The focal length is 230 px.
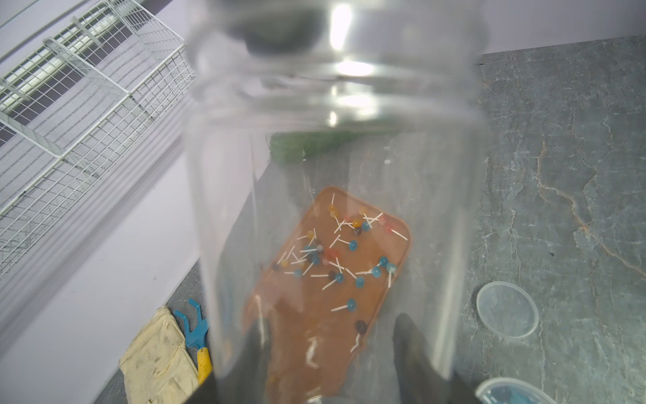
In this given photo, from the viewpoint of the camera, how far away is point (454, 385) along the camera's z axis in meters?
0.060

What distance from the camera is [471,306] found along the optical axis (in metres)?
0.270

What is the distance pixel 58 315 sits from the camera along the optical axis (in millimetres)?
443

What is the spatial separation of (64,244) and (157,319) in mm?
214

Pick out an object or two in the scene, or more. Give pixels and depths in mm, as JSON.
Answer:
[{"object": "candies", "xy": [333, 253], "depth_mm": 375}]

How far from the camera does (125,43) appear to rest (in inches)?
15.63

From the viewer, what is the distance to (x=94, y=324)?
1.583 ft

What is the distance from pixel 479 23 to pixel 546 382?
0.564m

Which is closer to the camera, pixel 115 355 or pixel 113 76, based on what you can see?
pixel 113 76

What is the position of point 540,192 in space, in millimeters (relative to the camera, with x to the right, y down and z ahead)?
(291, -12, 299)

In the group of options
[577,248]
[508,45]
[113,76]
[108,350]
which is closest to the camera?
[577,248]

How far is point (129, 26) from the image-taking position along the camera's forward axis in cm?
39.0

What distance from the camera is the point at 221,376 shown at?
6.4 cm

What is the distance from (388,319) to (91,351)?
2.036 feet

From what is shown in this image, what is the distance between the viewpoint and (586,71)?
359mm

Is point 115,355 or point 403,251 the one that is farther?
point 115,355

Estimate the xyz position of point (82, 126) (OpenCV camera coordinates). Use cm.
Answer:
(-41.3, -12.2, 39.6)

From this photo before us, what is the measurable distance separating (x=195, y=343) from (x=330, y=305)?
27.5 cm
